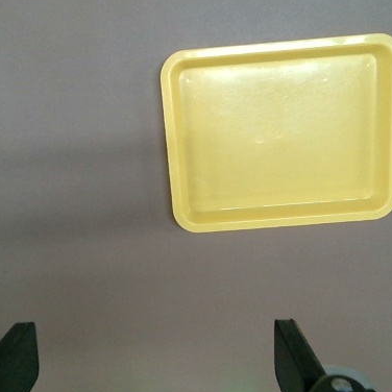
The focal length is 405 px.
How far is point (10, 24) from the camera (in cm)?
56.8
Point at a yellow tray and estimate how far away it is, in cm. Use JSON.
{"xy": [284, 132], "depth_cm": 59.4}
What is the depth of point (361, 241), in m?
0.63
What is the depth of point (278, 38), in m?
0.56
